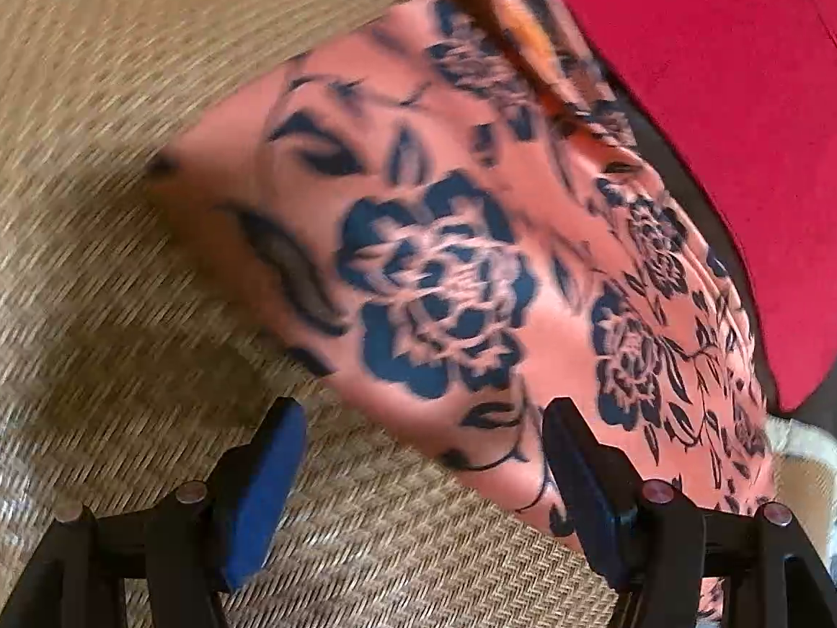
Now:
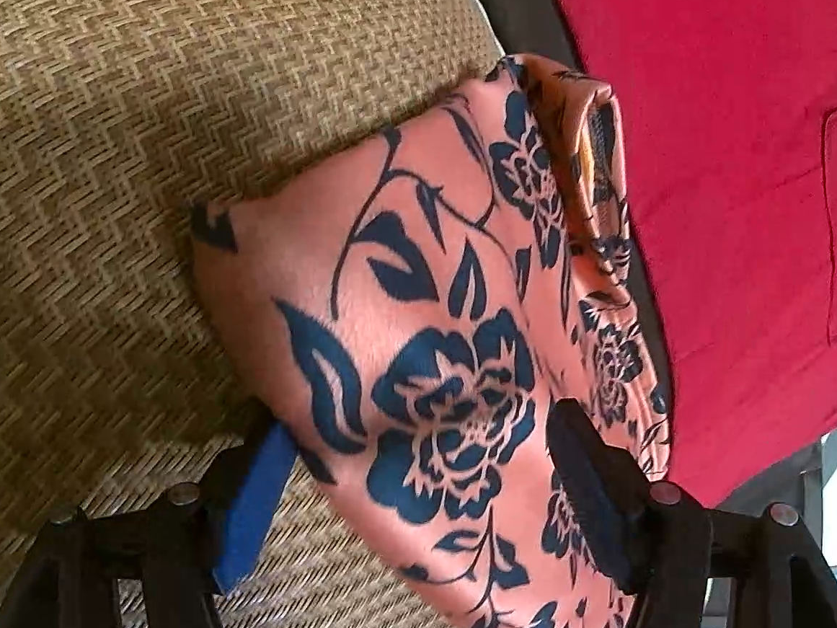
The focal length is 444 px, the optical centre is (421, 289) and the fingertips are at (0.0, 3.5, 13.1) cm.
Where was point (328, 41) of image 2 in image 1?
[245, 18]
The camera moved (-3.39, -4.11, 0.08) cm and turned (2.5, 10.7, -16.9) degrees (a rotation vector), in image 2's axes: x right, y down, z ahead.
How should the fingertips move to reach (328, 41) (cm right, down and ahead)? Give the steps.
In image 1: (245, 18)
Lens distortion: too large to triangulate
Depth by eye ≈ 16.3 cm
Right of the camera ≈ -3.9 cm
Down from the camera ≈ -10.5 cm
From the fingertips = (right, down, depth) − fingertips = (-3.9, -10.5, 16.3) − (0.0, 3.5, 13.1) = (-3.9, -14.0, 3.2) cm
Would the fingertips close on that exact spot? no
